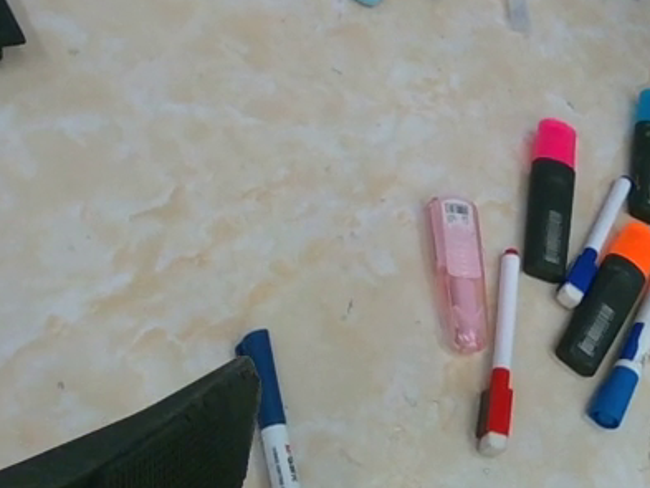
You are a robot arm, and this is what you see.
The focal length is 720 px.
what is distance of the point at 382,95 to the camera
41.1 cm
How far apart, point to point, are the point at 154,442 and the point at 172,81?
29.7 cm
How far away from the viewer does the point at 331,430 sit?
30.7 cm
